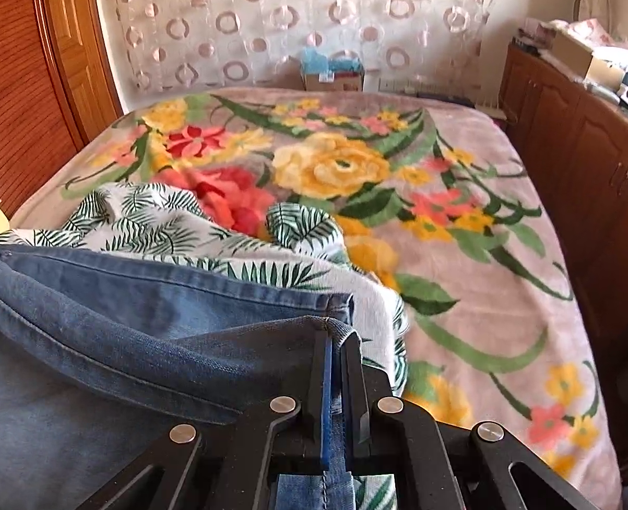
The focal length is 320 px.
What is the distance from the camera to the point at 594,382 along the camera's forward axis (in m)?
0.355

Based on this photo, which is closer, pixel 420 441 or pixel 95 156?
pixel 420 441

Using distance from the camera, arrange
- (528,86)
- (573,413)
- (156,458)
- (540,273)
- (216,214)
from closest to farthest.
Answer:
(156,458) < (573,413) < (540,273) < (216,214) < (528,86)

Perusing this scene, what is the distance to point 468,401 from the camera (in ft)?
1.262

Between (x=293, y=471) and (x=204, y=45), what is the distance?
2.040 m

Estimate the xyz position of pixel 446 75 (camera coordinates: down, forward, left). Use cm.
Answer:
(-102.0, 148.7, -72.6)

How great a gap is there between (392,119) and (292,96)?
15.42 inches

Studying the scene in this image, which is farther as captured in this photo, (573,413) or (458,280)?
(458,280)

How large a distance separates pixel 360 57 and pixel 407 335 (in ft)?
5.298

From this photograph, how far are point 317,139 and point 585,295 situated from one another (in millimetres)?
1079

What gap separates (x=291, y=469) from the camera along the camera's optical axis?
2.52 inches

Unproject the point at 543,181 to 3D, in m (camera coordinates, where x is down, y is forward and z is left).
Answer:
(-0.342, 1.155, -1.030)

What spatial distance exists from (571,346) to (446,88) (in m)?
1.623

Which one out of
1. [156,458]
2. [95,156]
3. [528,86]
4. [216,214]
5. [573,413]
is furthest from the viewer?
[528,86]

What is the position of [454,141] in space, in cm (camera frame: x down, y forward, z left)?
(-34.8, 85.9, -42.0)

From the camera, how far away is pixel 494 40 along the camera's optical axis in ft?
4.194

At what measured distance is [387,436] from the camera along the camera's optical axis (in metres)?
0.070

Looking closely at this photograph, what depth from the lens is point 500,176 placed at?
0.737 metres

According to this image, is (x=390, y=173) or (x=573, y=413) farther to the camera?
(x=390, y=173)

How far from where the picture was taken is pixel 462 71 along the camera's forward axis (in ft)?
4.768

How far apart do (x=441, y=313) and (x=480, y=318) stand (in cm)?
7.0

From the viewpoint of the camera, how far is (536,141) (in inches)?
46.65

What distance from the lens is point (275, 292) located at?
208 millimetres
